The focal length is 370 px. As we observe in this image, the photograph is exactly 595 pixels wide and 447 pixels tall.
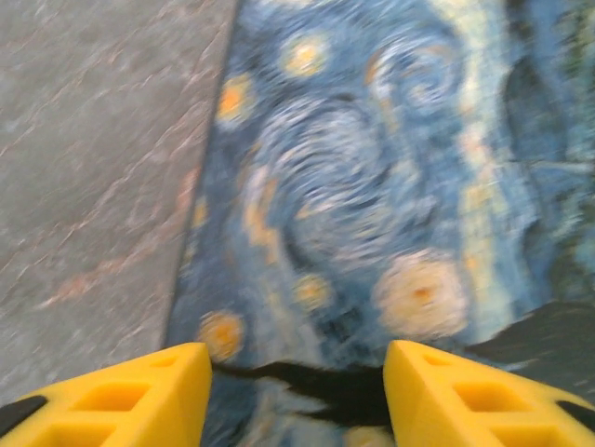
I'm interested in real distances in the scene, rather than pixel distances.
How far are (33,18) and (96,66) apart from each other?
0.058 m

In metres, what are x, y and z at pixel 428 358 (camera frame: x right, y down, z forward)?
(0.030, 0.030, 0.081)

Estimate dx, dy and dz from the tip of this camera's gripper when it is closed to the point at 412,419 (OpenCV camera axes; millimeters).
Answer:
(24, 6, -18)

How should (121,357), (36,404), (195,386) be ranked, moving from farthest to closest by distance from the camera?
(121,357) → (195,386) → (36,404)

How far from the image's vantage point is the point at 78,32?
21.3 cm

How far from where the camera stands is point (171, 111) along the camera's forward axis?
0.195 m

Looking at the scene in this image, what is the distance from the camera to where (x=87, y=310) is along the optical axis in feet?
0.612

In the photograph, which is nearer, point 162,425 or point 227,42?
point 162,425

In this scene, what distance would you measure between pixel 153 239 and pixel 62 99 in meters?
0.103

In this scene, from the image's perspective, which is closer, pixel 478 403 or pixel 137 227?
pixel 478 403

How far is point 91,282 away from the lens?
18.9 centimetres

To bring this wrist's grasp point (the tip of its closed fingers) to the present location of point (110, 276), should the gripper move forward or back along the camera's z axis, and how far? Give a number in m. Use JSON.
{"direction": "forward", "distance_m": 0.094}

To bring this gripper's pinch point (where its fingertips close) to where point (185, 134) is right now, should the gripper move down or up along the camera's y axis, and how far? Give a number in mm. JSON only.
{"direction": "up", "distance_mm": 82}

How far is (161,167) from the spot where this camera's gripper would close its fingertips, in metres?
0.137

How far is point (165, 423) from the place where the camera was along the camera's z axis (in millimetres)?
66

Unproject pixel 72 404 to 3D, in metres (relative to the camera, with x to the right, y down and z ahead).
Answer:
(-0.038, 0.031, 0.062)

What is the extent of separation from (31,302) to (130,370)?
0.159 m

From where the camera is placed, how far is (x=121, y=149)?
197 mm

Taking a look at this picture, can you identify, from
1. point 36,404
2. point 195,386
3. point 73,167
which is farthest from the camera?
point 73,167

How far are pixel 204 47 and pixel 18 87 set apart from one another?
0.384 feet

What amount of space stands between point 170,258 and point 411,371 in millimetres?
138

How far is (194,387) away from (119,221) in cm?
13.4

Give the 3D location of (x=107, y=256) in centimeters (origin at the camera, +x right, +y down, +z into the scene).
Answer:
(-9.6, 1.7, 18.9)

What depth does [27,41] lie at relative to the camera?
0.218 m

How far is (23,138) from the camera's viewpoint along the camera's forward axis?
0.685 feet

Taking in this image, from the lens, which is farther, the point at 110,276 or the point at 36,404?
the point at 110,276

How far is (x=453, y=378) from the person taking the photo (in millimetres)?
71
